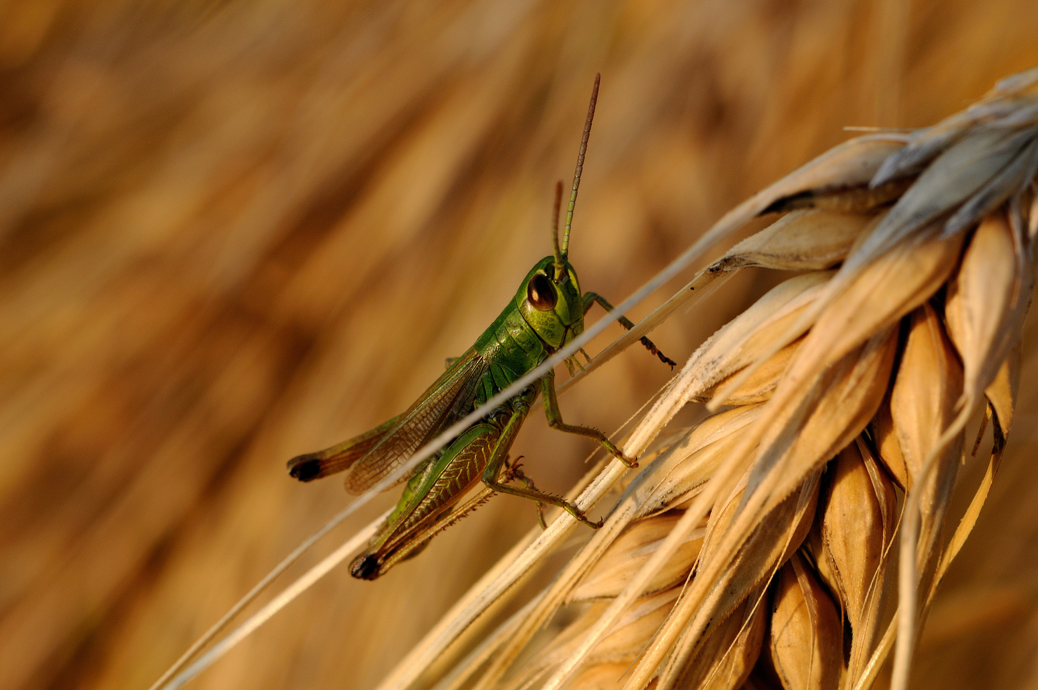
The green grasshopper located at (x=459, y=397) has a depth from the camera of 3.9 centimetres.
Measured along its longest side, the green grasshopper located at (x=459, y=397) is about 3.1 centimetres.
